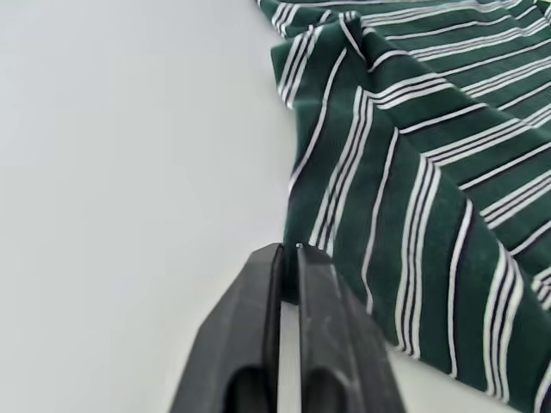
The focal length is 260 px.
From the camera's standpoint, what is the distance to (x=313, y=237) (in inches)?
4.34

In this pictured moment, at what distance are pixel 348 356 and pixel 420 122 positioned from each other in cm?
13.7

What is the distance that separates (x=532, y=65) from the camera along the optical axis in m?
0.187

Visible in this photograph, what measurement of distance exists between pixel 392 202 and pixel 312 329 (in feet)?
0.289

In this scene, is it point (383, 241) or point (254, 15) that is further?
point (254, 15)

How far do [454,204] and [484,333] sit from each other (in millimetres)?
59

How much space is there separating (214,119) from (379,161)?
87mm

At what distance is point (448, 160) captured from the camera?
0.140 m

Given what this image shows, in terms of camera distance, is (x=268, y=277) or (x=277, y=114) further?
(x=277, y=114)

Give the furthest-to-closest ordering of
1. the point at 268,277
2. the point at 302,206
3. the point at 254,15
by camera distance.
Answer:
the point at 254,15
the point at 302,206
the point at 268,277

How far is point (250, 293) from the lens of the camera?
0.217ft

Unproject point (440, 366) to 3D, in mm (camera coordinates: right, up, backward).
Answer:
(69, -63, -114)

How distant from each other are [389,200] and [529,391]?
112 mm

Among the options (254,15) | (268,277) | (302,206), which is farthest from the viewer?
(254,15)

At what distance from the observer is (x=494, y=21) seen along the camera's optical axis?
19.9 cm

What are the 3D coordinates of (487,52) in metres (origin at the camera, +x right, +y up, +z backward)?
(0.146, 0.122, -0.183)

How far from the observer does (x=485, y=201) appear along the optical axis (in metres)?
0.137

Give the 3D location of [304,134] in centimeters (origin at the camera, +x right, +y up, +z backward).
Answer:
(1.1, 4.3, -12.4)

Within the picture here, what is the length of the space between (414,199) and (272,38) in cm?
13.5

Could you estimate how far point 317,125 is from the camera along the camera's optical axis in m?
0.125

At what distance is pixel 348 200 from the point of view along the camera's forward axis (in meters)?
0.121

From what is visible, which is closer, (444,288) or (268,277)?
(268,277)

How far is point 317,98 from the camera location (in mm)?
132
